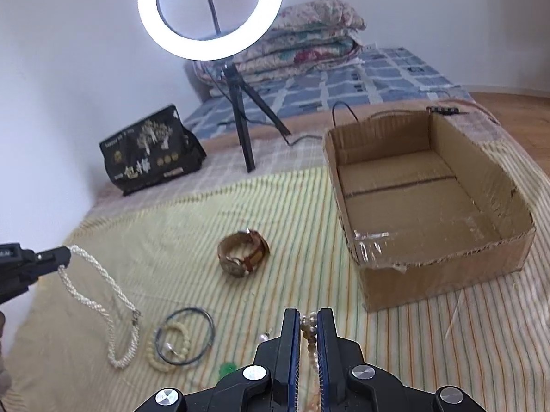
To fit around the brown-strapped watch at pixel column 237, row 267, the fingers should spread 5.7 centimeters.
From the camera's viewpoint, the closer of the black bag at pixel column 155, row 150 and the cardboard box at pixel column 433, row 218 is the cardboard box.
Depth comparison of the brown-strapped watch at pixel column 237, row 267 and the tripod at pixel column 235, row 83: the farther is the tripod.
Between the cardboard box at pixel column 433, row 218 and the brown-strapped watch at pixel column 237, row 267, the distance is 22.1 centimeters.
